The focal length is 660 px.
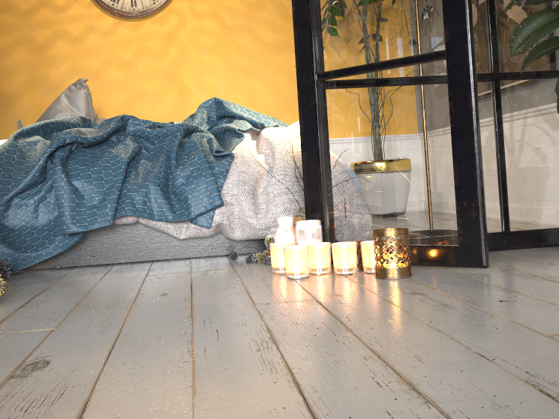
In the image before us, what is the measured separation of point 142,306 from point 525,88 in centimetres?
161

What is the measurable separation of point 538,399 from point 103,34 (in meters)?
4.50

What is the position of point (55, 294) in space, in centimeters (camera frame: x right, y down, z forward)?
(-69, 26, 206)

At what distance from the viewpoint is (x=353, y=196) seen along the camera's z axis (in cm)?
225

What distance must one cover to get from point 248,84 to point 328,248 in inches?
121

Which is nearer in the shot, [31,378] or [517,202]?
[31,378]

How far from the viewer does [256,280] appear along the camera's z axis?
2081mm

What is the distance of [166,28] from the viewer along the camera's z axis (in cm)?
486

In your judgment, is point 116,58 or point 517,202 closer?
point 517,202

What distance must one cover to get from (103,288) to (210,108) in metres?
1.40

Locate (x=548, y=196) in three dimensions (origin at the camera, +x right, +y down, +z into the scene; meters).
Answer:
(1.00, -0.05, 2.48)

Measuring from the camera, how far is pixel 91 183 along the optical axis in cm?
263

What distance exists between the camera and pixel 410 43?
2079mm

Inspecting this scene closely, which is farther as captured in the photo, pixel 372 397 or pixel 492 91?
pixel 492 91

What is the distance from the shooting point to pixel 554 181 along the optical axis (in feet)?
8.13

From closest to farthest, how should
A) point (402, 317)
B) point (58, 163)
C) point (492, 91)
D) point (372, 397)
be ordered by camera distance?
point (372, 397)
point (402, 317)
point (492, 91)
point (58, 163)

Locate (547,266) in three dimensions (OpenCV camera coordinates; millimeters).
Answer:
(799, 168, 2011)

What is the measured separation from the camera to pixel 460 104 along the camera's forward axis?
1.98 meters

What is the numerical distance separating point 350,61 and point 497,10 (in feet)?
2.12

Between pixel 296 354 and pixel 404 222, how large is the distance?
1.04 m

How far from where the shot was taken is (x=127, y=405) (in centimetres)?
97

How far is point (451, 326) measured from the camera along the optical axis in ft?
4.37

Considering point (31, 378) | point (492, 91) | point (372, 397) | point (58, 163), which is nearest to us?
point (372, 397)
